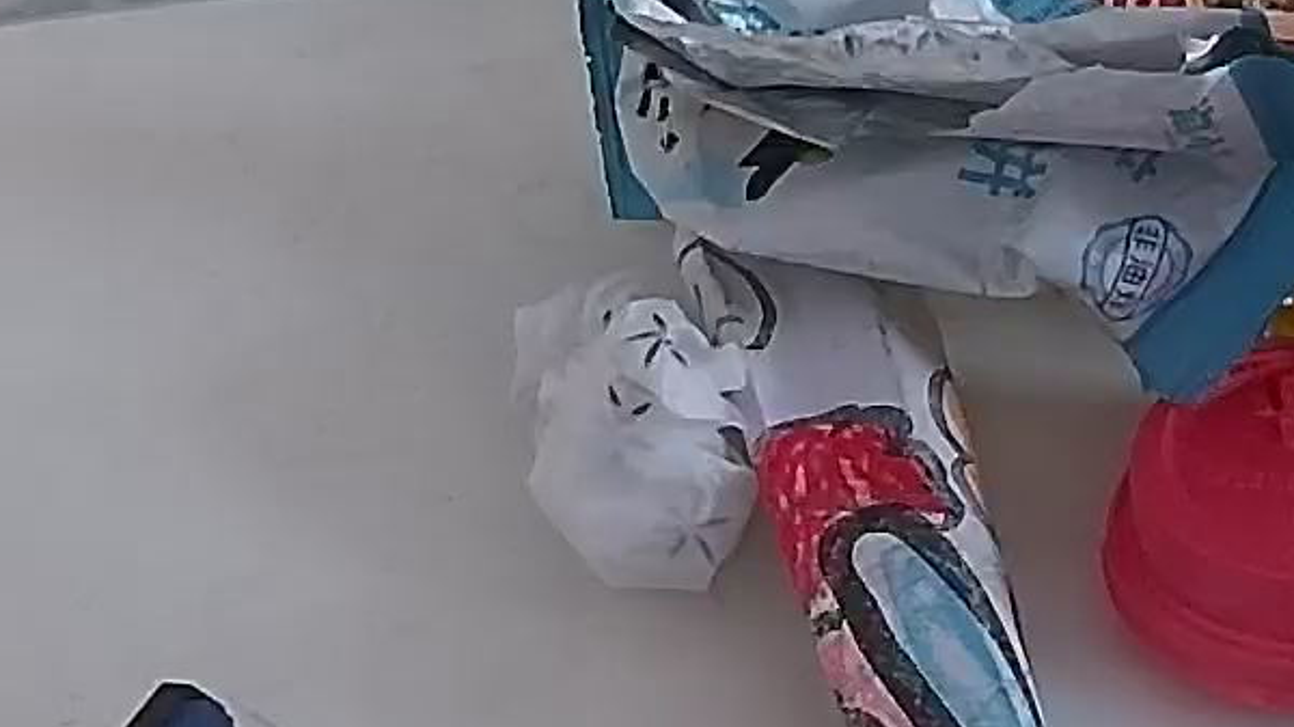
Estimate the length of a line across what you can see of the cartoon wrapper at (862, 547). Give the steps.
Real size ≈ 3.3 cm
Edges: (788, 573), (981, 506)
Size in the image = √((981 − 788)² + (573 − 506)²) = 204 px
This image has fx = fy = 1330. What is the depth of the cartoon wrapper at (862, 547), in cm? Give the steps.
Depth = focal length × real size ÷ size in the image = 1330 × 3.3 ÷ 204 = 21.5 cm
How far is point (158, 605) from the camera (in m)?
0.23
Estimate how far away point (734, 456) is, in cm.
22.1
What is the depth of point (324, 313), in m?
0.28
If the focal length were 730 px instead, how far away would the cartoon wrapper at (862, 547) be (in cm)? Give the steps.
Depth = focal length × real size ÷ size in the image = 730 × 3.3 ÷ 204 = 11.8 cm
